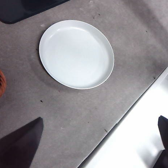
how far forward must the claw go to be level with the plate at pixel (x=76, y=53)
approximately 0.309 metres
how far left or right do the fingers have to go to be in line with the plate at pixel (x=76, y=53)
left by 0.063 metres
